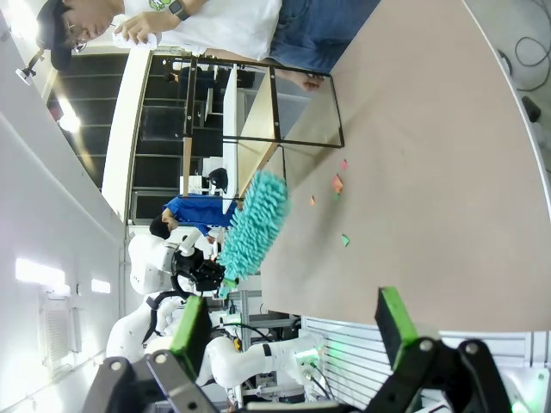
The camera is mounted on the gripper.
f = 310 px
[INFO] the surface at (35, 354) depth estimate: 1.84 meters
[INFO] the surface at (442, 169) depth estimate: 0.39 meters
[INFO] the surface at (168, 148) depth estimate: 5.16 meters
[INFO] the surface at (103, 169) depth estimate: 4.72 meters
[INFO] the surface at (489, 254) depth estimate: 0.31 meters
